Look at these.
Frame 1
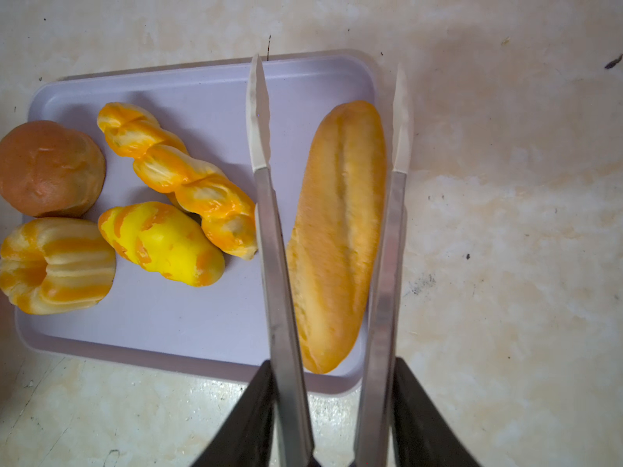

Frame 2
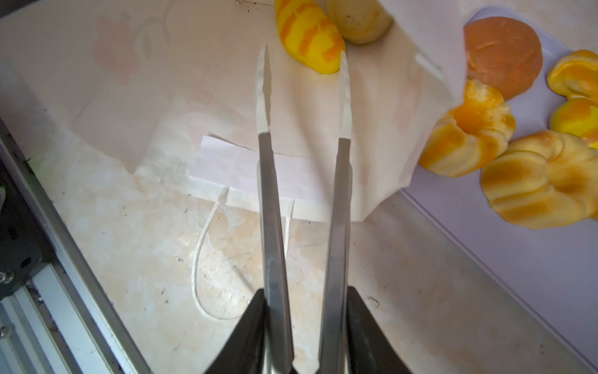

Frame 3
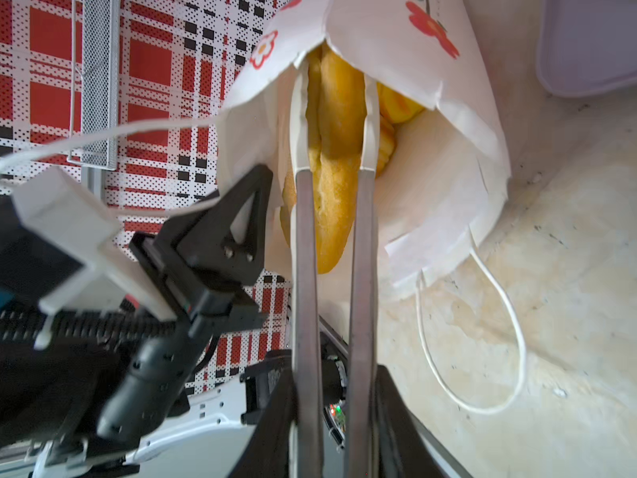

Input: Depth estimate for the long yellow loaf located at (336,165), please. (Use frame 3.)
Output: 125 mm
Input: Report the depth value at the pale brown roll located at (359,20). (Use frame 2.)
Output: 237 mm
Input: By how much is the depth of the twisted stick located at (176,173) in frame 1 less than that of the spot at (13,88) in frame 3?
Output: 236 mm
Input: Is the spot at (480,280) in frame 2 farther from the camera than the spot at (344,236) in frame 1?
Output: yes
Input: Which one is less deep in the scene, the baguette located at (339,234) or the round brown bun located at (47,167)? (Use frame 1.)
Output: the baguette
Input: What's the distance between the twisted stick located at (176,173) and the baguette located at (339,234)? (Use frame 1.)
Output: 155 mm
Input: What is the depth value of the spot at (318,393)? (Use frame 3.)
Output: 75 mm
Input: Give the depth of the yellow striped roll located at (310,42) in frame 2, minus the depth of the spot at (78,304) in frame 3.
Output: 96 mm
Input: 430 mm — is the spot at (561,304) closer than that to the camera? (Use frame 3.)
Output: yes
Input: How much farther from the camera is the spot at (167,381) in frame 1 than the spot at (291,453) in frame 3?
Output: 211 mm
